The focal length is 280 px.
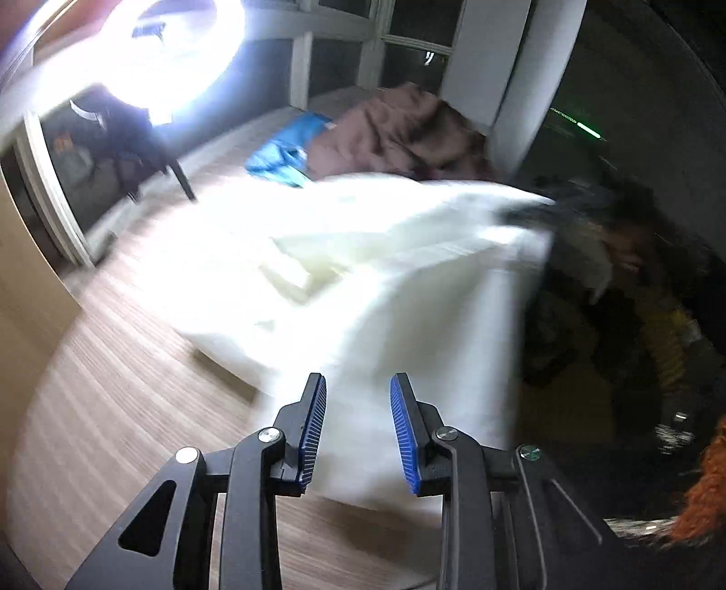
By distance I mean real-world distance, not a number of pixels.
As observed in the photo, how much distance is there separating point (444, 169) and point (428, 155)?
0.040m

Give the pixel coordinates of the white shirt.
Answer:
(385,281)

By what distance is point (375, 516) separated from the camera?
0.814 feet

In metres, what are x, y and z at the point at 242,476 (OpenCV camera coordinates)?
(-0.029, 0.043, 0.055)

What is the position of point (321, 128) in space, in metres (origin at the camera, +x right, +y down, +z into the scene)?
(-0.101, -0.462, 0.625)

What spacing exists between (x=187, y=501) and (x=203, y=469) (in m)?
0.016

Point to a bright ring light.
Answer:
[181, 54]

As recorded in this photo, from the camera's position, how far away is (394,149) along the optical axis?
43.0cm

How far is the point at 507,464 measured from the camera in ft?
0.200

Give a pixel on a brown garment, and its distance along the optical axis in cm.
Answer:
(399, 131), 42.6 cm

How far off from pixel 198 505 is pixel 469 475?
6.8 centimetres

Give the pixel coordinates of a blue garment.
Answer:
(285,154)

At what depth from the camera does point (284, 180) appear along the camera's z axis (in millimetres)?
543

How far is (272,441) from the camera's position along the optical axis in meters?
0.071

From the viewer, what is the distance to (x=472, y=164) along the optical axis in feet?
1.445

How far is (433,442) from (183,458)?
7.3cm

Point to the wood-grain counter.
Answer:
(113,408)

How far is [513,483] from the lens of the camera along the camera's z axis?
55 millimetres

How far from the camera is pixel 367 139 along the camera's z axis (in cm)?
43.4
